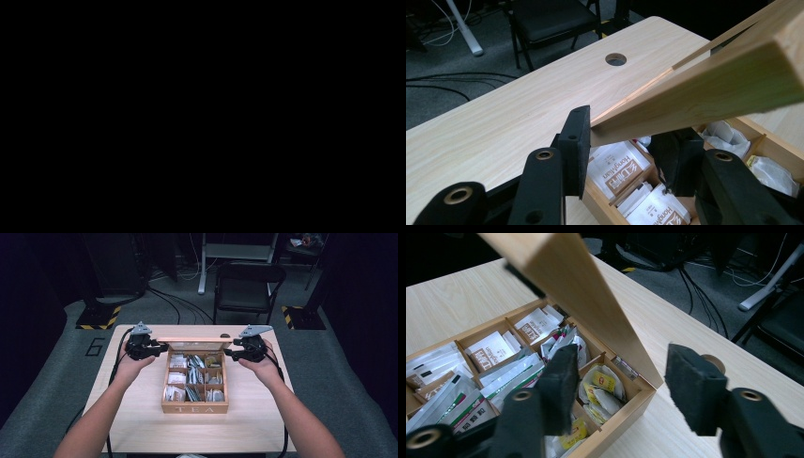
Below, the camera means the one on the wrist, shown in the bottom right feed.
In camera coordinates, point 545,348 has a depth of 0.272 meters.
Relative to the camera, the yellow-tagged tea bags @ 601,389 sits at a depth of 0.263 meters.
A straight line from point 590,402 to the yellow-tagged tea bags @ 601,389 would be 0.021 meters long.
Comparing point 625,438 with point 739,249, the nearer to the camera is point 625,438.
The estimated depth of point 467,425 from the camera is 0.209 meters.
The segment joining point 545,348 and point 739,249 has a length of 2.328 meters.
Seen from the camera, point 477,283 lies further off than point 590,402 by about 0.209 meters.
